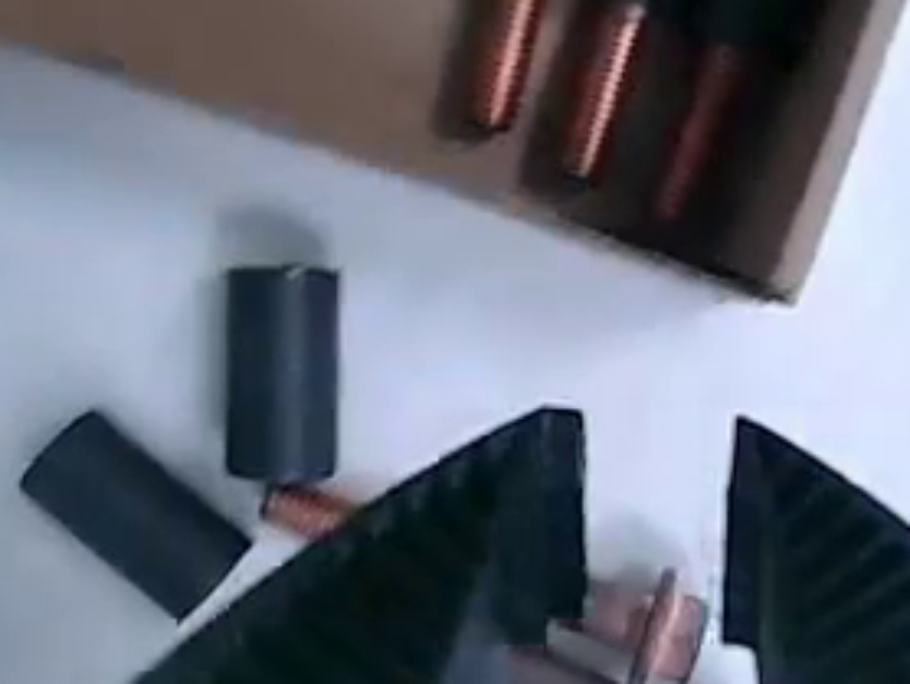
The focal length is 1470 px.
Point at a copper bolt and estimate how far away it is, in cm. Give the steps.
Pixel: (623, 21)
Edge pixels: (578, 179), (627, 2)
Apparent span = √((627 − 578)² + (179 − 2)²) = 184 px
Actual span ≈ 2.9 cm
Distance from the camera = focal length × actual span ÷ apparent span = 1470 × 2.9 ÷ 184 = 23.2 cm
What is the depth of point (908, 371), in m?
0.25
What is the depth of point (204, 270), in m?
0.24
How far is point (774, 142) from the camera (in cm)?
22.7
